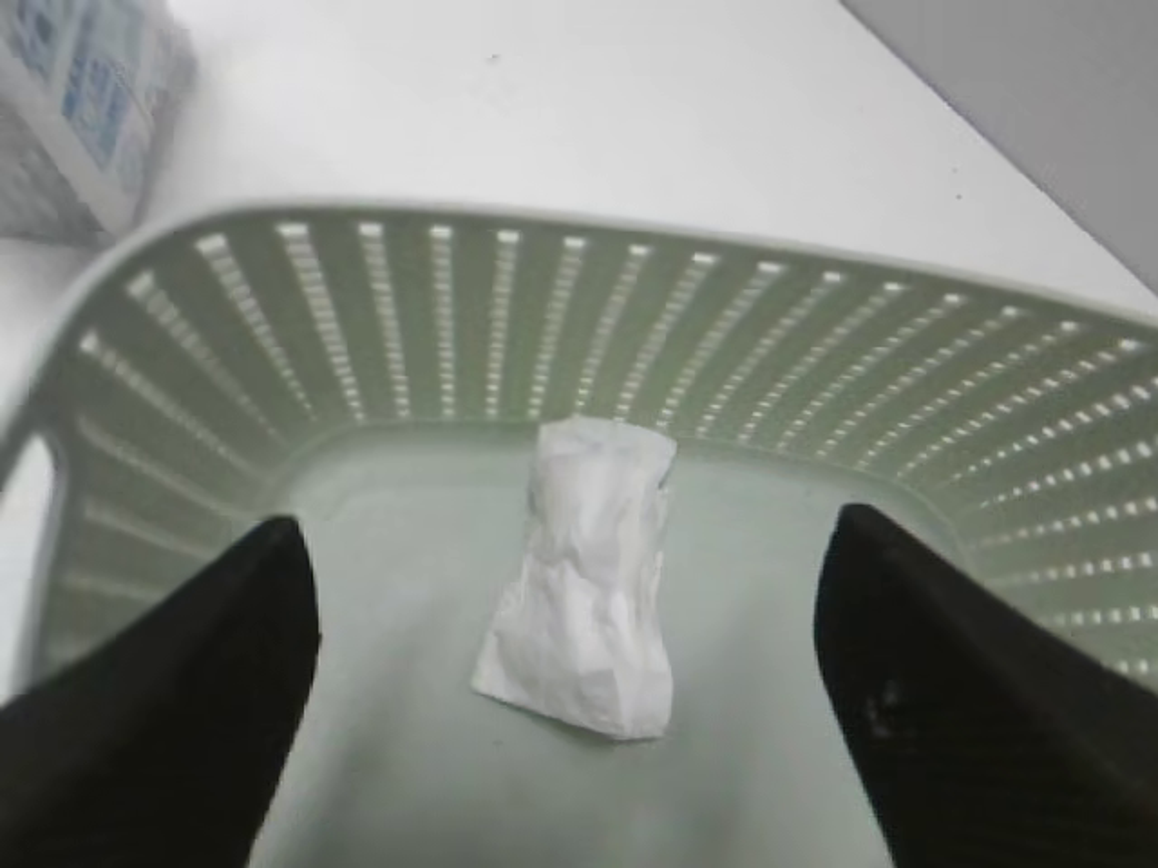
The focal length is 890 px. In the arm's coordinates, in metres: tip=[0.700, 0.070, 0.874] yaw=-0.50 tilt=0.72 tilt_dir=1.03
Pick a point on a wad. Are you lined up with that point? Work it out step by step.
Wad: at (563, 541)
Going straight down, the gripper lands at: (556, 617)
Error right in the image: about 0.001 m
Error up in the image: about 0.017 m
Image right, in the arm's axes = (cos(yaw), sin(yaw)) = (cos(-0.50), sin(-0.50)) = (0.878, -0.479)
Image up, in the arm's axes = (-sin(yaw), cos(yaw)) = (0.479, 0.878)
Move = error right * image right + error up * image up = 0.001 * (0.878, -0.479) + 0.017 * (0.479, 0.878) = (0.009, 0.014) m
New position = tip + move = (0.700, 0.070) + (0.009, 0.014) = (0.709, 0.084) m
Distance to move = sqrt(0.009^2 + 0.014^2) = 0.017 m
Lined up (within 0.02 m)? 0.017 < 0.02, so yes
